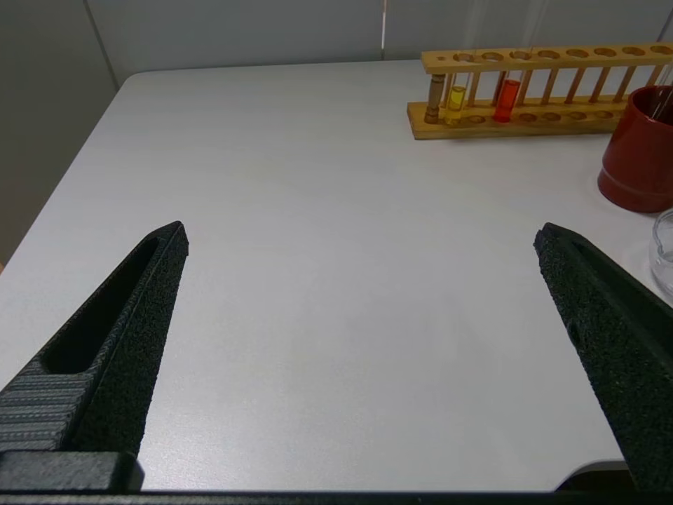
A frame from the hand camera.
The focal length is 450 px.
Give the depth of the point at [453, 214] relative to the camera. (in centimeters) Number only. 41.7
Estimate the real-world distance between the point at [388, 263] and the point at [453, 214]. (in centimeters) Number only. 8.7
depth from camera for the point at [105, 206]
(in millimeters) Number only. 441
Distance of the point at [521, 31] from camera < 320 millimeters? no
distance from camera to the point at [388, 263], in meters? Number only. 0.379
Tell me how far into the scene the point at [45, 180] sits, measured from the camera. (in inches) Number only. 32.6
